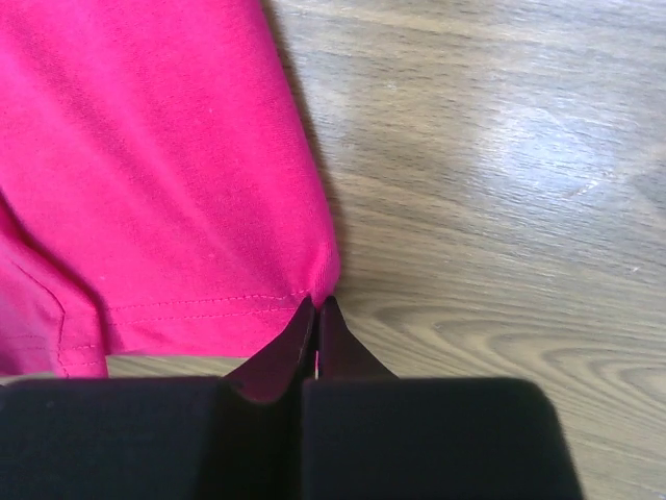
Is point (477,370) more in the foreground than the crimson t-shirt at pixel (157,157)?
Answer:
No
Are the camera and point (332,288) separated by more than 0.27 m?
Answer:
No
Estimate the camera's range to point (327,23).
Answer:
0.098 m
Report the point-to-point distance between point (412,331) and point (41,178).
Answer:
0.140 m
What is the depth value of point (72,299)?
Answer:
0.165 m
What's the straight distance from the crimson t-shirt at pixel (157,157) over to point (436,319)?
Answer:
0.106 m
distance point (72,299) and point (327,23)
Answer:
0.144 m
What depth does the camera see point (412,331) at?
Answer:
0.151 m
